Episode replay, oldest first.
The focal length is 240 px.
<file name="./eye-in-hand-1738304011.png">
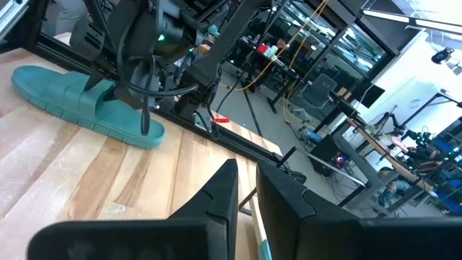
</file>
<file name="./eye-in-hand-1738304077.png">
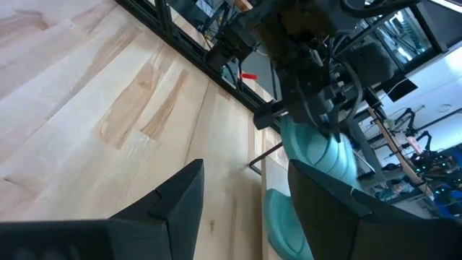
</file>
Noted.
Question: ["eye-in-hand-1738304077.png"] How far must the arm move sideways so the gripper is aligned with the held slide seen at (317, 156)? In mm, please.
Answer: right: 110

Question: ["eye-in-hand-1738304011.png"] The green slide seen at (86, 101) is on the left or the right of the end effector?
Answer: left

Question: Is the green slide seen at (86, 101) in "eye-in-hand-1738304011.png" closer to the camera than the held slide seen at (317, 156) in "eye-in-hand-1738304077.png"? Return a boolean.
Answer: false

